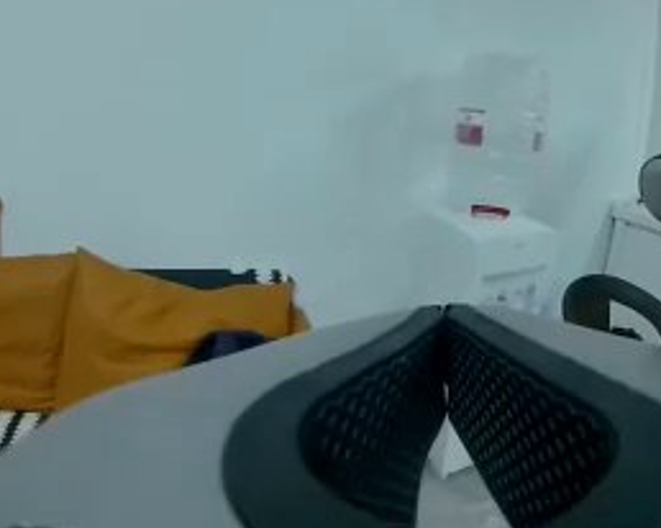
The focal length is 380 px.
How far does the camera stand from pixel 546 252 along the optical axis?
1.011 m

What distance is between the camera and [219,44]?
0.873 metres

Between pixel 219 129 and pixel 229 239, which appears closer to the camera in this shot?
pixel 219 129

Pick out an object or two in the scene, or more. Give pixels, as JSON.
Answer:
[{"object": "backpack", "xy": [226, 349]}]

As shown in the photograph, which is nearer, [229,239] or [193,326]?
[193,326]

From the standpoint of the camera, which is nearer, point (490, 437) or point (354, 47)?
point (490, 437)

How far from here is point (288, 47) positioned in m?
0.913

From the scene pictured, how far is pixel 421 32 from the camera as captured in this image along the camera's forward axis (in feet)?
3.181

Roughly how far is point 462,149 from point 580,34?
82.1 cm

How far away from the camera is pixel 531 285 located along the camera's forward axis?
1.032 m

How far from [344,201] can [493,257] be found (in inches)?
17.65

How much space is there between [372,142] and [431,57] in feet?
1.056

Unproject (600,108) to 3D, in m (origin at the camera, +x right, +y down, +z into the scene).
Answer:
(1.131, -0.595, 1.269)

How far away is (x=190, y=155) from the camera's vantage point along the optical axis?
3.192ft

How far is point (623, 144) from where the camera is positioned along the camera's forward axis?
4.547 ft

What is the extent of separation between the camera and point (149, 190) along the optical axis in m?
0.984

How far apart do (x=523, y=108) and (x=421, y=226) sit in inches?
19.25

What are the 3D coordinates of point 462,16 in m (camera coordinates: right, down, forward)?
(0.389, -0.754, 0.973)
